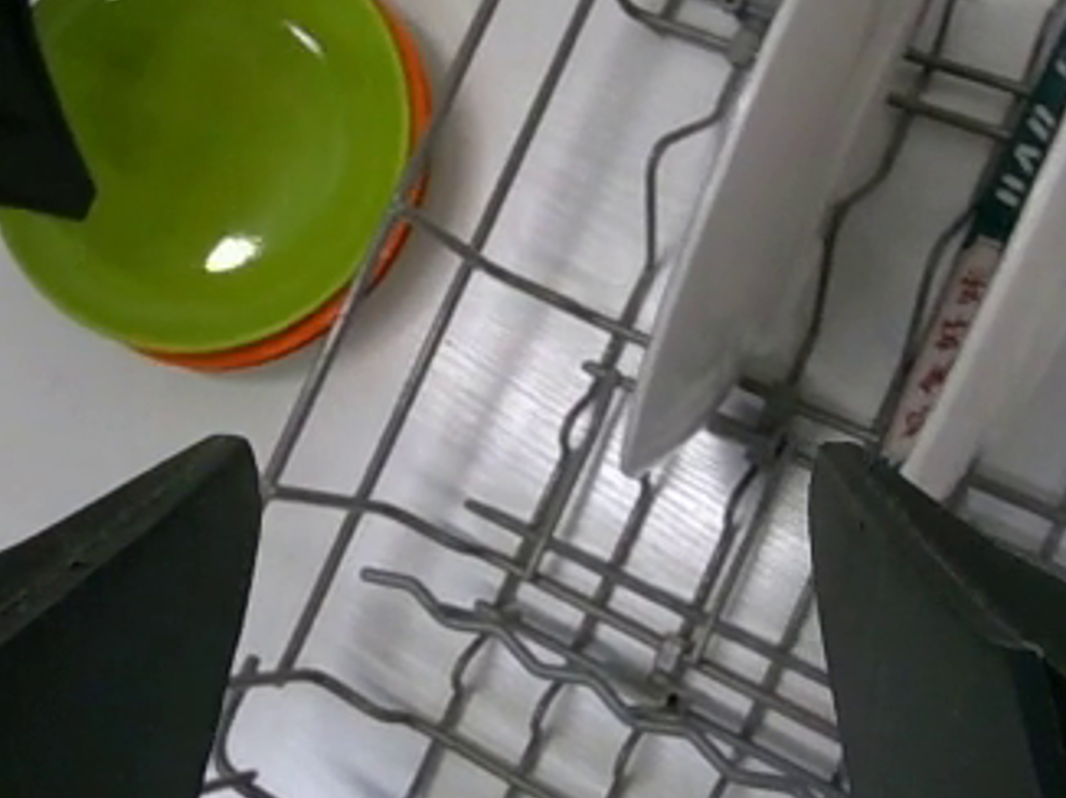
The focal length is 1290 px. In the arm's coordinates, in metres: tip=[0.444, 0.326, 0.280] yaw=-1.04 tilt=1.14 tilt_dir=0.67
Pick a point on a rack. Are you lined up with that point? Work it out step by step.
Rack: at (531, 753)
Spot straight below the gripper: (812, 571)
Gap right in the picture ≈ -0.087 m
Gap up in the picture ≈ -0.054 m
Picture right, in the arm's axes = (cos(yaw), sin(yaw)) = (cos(-1.04), sin(-1.04)) = (0.506, -0.862)
Picture up, in the arm's axes = (-sin(yaw), cos(yaw)) = (0.862, 0.506)
Move = gap right × picture right + gap up × picture up = -0.087 × (0.506, -0.862) + (-0.054) × (0.862, 0.506) = (-0.091, 0.048) m
New position = tip + move = (0.444, 0.326) + (-0.091, 0.048) = (0.353, 0.374) m
Length of the move = √((-0.091)² + 0.048²) = 0.103 m
Lined up (within 0.02 m)? 0.103 ≥ 0.02, so no
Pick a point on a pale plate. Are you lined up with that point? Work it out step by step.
Pale plate: at (851, 4)
Spot straight below the gripper: (812, 571)
Gap right in the picture ≈ 0.033 m
Gap up in the picture ≈ 0.102 m
Picture right, in the arm's axes = (cos(yaw), sin(yaw)) = (cos(-1.04), sin(-1.04)) = (0.506, -0.862)
Picture up, in the arm's axes = (-sin(yaw), cos(yaw)) = (0.862, 0.506)
Move = gap right × picture right + gap up × picture up = 0.033 × (0.506, -0.862) + 0.102 × (0.862, 0.506) = (0.105, 0.023) m
New position = tip + move = (0.444, 0.326) + (0.105, 0.023) = (0.549, 0.349) m
Length of the move = √(0.105² + 0.023²) = 0.107 m
Lined up (within 0.02 m)? 0.107 ≥ 0.02, so no
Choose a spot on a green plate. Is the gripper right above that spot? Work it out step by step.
Green plate: at (227, 70)
Spot straight below the gripper: (812, 571)
Gap right in the picture ≈ -0.201 m
Gap up in the picture ≈ 0.181 m
Picture right, in the arm's axes = (cos(yaw), sin(yaw)) = (cos(-1.04), sin(-1.04)) = (0.506, -0.862)
Picture up, in the arm's axes = (-sin(yaw), cos(yaw)) = (0.862, 0.506)
Move = gap right × picture right + gap up × picture up = -0.201 × (0.506, -0.862) + 0.181 × (0.862, 0.506) = (0.054, 0.265) m
New position = tip + move = (0.444, 0.326) + (0.054, 0.265) = (0.498, 0.591) m
Length of the move = √(0.054² + 0.265²) = 0.270 m
Lined up (within 0.02 m)? 0.270 ≥ 0.02, so no
